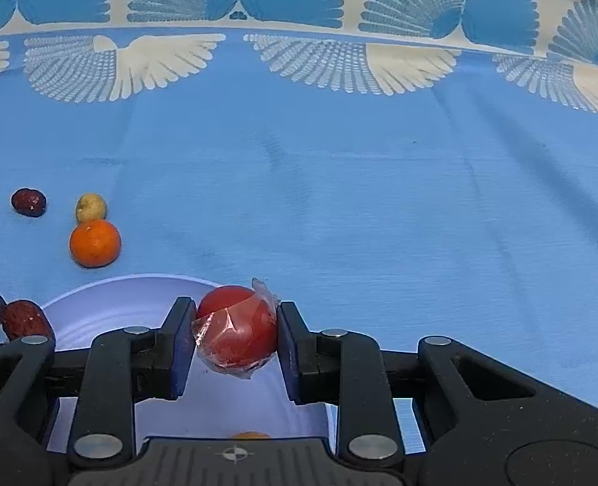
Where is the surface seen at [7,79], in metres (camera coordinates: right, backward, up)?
(-0.374, -0.493, 0.208)

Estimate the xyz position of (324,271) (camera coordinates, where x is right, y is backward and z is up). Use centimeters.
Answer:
(1.7, -31.8, -1.9)

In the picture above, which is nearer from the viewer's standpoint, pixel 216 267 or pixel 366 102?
pixel 216 267

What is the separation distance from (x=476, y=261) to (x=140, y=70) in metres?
0.413

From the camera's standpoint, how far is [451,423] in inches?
2.72

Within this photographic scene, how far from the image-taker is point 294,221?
13.74 inches

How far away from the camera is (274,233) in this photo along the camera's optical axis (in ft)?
1.116

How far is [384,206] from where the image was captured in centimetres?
36.2

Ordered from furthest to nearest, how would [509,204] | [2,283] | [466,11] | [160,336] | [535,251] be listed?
1. [466,11]
2. [509,204]
3. [535,251]
4. [2,283]
5. [160,336]

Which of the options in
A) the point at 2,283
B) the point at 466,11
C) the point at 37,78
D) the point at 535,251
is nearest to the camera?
the point at 2,283

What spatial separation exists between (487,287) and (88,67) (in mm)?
492

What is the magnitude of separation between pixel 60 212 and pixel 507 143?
1.368ft

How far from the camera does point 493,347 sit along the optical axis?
0.908 feet

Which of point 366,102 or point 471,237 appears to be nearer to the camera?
point 471,237

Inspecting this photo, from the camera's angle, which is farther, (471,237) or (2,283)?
(471,237)

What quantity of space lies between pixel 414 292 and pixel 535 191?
0.170 m

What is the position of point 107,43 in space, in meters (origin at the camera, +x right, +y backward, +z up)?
(-0.242, -0.525, 0.255)

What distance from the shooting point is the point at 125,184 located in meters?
0.370

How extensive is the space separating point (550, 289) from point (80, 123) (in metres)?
0.454

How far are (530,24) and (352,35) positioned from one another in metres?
0.275

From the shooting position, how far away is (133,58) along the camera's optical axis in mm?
507

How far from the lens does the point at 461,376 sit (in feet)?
0.267

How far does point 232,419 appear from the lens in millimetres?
237
